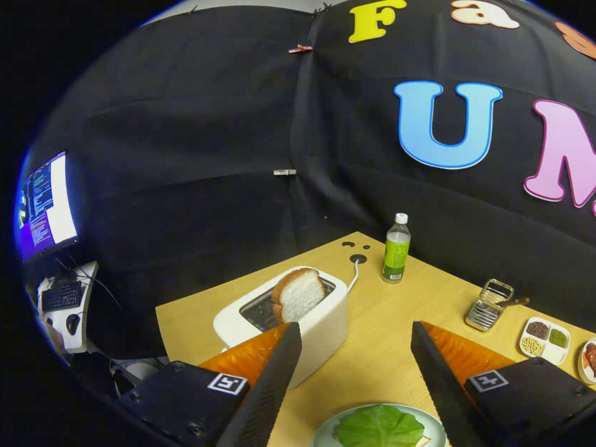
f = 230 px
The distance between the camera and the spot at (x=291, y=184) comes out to 106 centimetres.
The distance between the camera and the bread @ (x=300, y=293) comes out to 30 centimetres.
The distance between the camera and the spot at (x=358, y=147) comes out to 80 centimetres.
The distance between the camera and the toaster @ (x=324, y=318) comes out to 30 centimetres.
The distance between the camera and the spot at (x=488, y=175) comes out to 43 centimetres.
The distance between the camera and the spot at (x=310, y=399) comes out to 28 centimetres.
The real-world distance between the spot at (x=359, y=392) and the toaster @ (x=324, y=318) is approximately 19 centimetres.
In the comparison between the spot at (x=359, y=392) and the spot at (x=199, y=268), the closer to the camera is the spot at (x=359, y=392).
